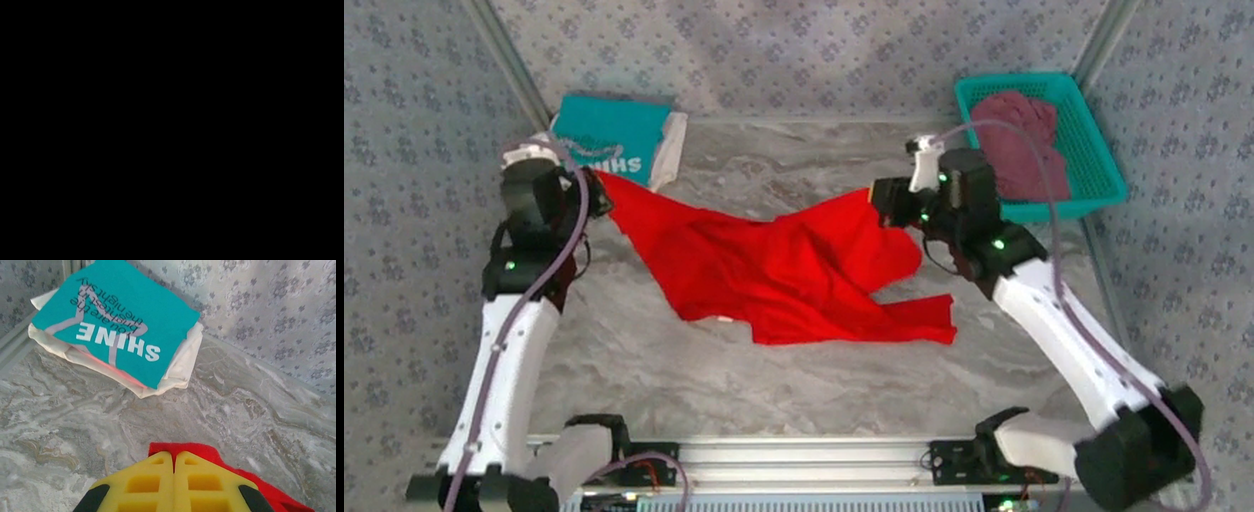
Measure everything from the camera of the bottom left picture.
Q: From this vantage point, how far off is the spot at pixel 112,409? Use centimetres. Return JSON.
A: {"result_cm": 33.3}
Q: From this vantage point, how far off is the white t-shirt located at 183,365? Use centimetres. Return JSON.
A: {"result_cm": 41.3}
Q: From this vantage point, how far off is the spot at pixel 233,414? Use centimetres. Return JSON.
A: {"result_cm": 41.0}
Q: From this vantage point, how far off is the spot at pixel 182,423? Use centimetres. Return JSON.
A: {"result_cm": 36.3}
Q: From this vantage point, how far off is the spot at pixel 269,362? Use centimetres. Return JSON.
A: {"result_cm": 54.6}
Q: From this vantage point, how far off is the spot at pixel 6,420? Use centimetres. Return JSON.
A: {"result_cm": 27.7}
